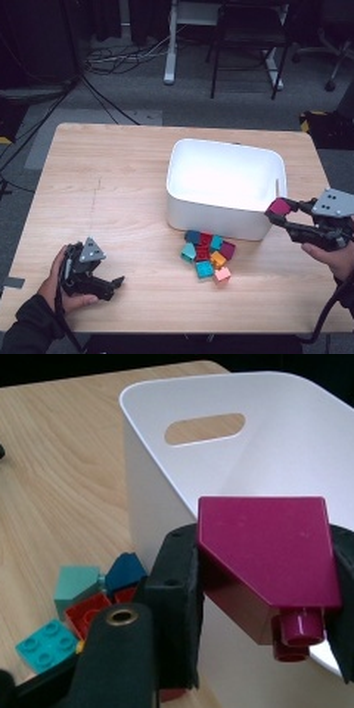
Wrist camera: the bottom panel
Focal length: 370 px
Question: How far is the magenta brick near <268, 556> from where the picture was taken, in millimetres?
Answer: Depth: 86 mm.

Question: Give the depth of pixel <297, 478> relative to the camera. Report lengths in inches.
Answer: Roughly 14.2 in.

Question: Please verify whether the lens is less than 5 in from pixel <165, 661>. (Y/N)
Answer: Y.

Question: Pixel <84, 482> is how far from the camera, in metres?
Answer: The depth is 0.427 m.

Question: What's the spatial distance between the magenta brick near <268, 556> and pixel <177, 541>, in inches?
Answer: 0.9 in

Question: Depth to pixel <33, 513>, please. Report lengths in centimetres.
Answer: Looks like 38.6 cm.

